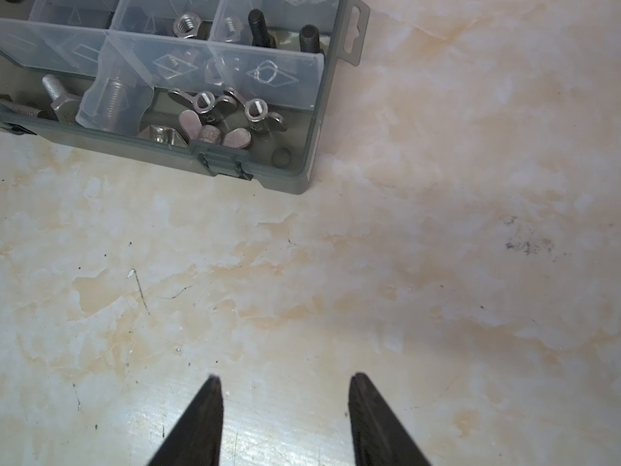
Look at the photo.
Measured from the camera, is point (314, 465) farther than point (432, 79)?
Nope
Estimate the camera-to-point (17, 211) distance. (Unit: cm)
23.3
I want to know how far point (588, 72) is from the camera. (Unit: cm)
21.5
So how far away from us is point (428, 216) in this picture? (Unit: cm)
20.6
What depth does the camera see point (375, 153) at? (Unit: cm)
21.6
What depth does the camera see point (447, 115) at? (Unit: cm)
21.7
